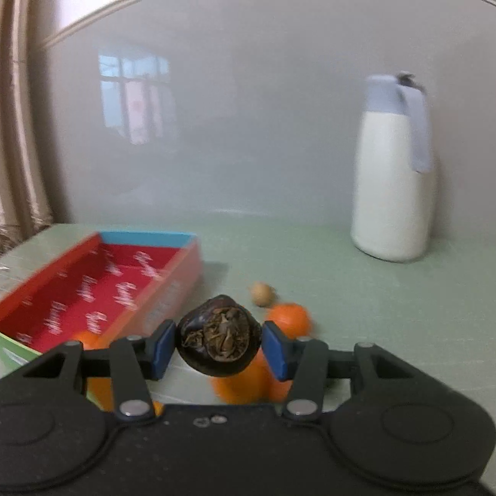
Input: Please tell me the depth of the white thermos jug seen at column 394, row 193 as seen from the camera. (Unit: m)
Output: 0.327 m
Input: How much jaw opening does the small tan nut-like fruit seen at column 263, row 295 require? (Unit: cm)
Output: 3.0 cm
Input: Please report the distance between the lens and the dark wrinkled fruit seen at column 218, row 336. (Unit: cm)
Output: 12.9 cm
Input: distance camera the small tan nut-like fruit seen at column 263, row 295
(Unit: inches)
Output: 11.9 in
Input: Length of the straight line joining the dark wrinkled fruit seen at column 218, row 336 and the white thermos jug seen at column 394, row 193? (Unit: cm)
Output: 33.5 cm
